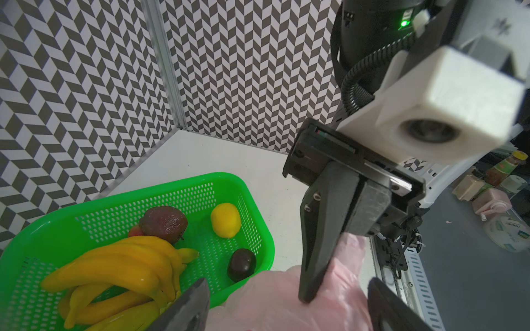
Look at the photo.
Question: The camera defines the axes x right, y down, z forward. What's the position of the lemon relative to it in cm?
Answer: (-13.2, 7.8, 41.2)

